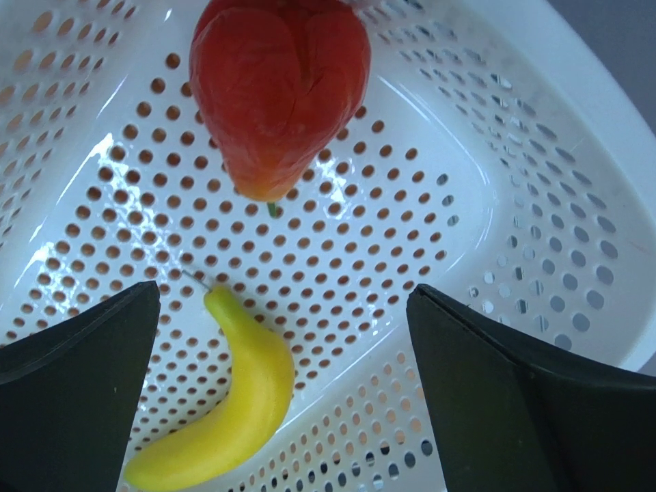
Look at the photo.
What's the depth of point (114,234) in this frame? Answer in a sentence.
=> Judging by eye, point (114,234) is 208 millimeters from the camera.
What's the depth of point (528,93) in this frame? Answer in a sentence.
=> Judging by eye, point (528,93) is 128 millimeters from the camera.
What's the depth of point (319,130) in this frame? Answer in a sentence.
=> Judging by eye, point (319,130) is 141 millimeters from the camera.
What's the depth of point (478,362) in this frame? Answer in a sentence.
=> Judging by eye, point (478,362) is 98 millimeters from the camera.
What's the depth of point (67,177) in this frame? Answer in a sentence.
=> Judging by eye, point (67,177) is 189 millimeters from the camera.
